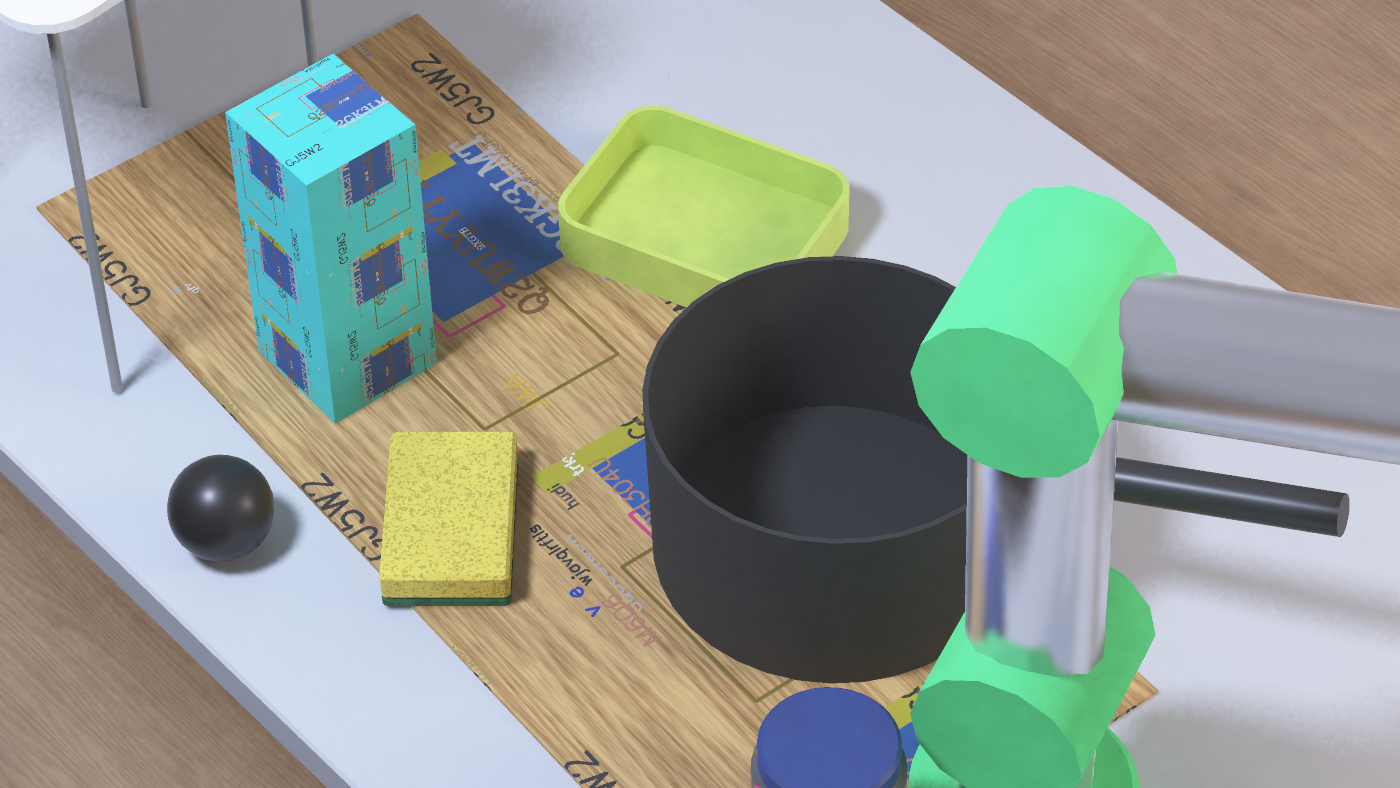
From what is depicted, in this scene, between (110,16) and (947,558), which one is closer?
(947,558)

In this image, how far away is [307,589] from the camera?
6.664ft

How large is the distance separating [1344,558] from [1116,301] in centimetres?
45.8

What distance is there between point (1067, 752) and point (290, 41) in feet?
2.57

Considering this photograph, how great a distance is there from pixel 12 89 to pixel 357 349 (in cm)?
35.1

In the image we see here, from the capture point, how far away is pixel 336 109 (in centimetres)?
200.9

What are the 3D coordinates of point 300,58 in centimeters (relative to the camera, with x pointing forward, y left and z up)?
(231.3, 24.1, 20.2)

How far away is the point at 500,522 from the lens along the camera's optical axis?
2.03 metres

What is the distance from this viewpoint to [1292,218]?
3.10 meters

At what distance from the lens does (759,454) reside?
2.08 meters

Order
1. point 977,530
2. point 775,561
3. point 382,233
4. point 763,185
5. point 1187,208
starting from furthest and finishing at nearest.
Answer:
point 1187,208 > point 763,185 > point 382,233 > point 775,561 > point 977,530

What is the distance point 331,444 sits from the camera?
209.7 cm

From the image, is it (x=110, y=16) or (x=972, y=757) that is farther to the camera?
(x=110, y=16)

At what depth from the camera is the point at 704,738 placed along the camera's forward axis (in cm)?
195.8

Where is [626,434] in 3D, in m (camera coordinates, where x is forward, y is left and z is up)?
(2.100, 0.040, -0.022)

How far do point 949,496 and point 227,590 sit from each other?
38.9 centimetres

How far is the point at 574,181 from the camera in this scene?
218.9 cm
